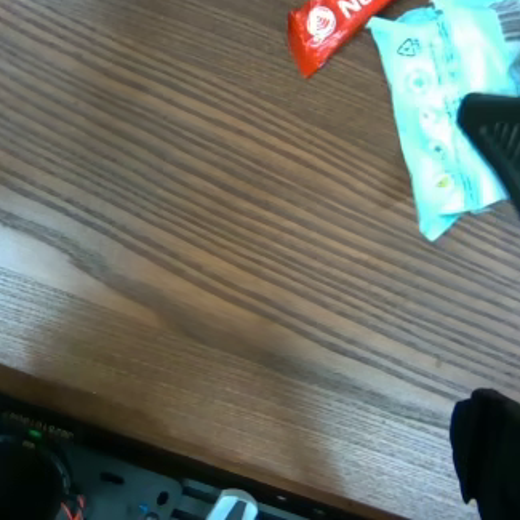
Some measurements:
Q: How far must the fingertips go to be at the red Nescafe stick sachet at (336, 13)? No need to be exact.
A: Estimated at 23 cm.
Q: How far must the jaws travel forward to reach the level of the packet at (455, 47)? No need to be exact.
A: That'd be 19 cm.
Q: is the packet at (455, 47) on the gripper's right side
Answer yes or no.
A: Yes.
